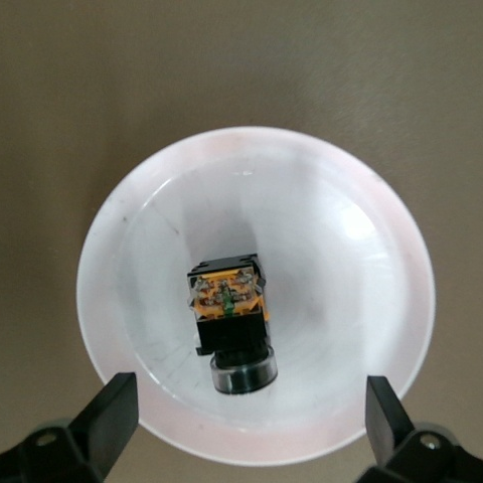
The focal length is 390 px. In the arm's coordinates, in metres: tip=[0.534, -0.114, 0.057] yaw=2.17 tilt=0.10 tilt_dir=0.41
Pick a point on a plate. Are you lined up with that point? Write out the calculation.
Plate: pixel (359, 252)
Spot straight below the gripper: (260, 347)
Error right in the picture ≈ 0.053 m
Error up in the picture ≈ 0.044 m
Picture right, in the arm's axes = (cos(yaw), sin(yaw)) = (cos(2.17), sin(2.17)) = (-0.564, 0.826)
Picture up, in the arm's axes = (-sin(yaw), cos(yaw)) = (-0.826, -0.564)
Move = error right × picture right + error up × picture up = 0.053 × (-0.564, 0.826) + 0.044 × (-0.826, -0.564) = (-0.066, 0.019) m
Goal = tip + move = (0.534, -0.114) + (-0.066, 0.019) = (0.468, -0.095) m
Length of the move = √((-0.066)² + 0.019²) = 0.069 m
Lined up (within 0.02 m)? 0.069 ≥ 0.02, so no
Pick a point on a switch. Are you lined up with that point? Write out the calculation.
Switch: pixel (229, 313)
Spot straight below the gripper: (260, 347)
Error right in the picture ≈ -0.014 m
Error up in the picture ≈ 0.018 m
Picture right, in the arm's axes = (cos(yaw), sin(yaw)) = (cos(2.17), sin(2.17)) = (-0.564, 0.826)
Picture up, in the arm's axes = (-sin(yaw), cos(yaw)) = (-0.826, -0.564)
Move = error right × picture right + error up × picture up = -0.014 × (-0.564, 0.826) + 0.018 × (-0.826, -0.564) = (-0.007, -0.022) m
Goal = tip + move = (0.534, -0.114) + (-0.007, -0.022) = (0.527, -0.136) m
Length of the move = √((-0.007)² + (-0.022)²) = 0.023 m
Lined up (within 0.02 m)? 0.023 ≥ 0.02, so no
